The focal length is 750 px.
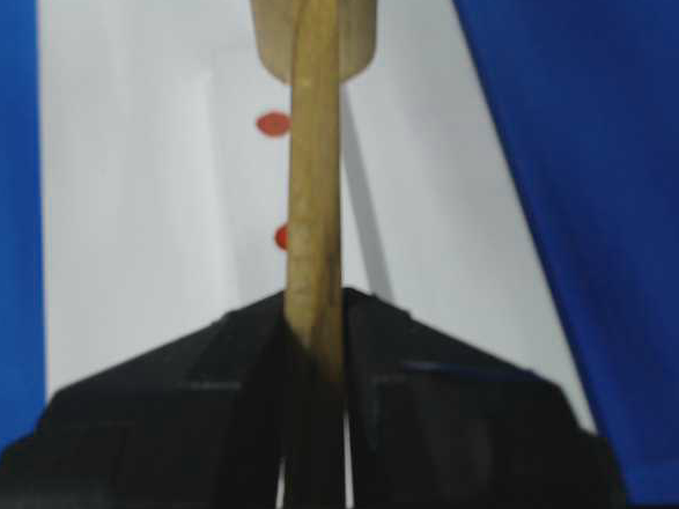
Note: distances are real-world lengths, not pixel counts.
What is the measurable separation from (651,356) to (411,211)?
128 mm

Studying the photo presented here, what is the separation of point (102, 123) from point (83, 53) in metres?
0.05

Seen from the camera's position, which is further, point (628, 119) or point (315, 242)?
point (628, 119)

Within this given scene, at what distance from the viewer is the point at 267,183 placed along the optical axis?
35.5 centimetres

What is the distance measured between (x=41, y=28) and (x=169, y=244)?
15.8cm

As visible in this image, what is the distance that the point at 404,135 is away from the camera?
0.39m

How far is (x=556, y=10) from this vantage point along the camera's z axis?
43.2cm

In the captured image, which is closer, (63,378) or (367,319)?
(367,319)

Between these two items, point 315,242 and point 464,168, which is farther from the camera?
point 464,168

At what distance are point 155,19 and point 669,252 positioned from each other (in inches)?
11.68

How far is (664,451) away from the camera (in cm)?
32.0

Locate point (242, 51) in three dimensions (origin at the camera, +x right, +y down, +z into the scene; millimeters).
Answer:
(-51, -106, 393)

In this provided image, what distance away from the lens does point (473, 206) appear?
372 millimetres

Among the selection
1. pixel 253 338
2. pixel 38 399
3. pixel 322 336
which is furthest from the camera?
pixel 38 399

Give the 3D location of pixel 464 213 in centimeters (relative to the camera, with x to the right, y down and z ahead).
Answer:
(6.1, -2.0, 37.0)

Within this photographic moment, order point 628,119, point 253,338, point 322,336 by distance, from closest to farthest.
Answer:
point 253,338, point 322,336, point 628,119

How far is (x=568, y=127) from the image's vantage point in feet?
1.30

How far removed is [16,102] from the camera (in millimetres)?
391

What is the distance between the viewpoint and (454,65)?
16.19 inches

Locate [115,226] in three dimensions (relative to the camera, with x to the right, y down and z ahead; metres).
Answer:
(-0.107, -0.014, 0.359)

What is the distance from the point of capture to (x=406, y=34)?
0.42 meters

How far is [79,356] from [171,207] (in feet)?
0.27

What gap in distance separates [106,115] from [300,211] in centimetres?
28.0
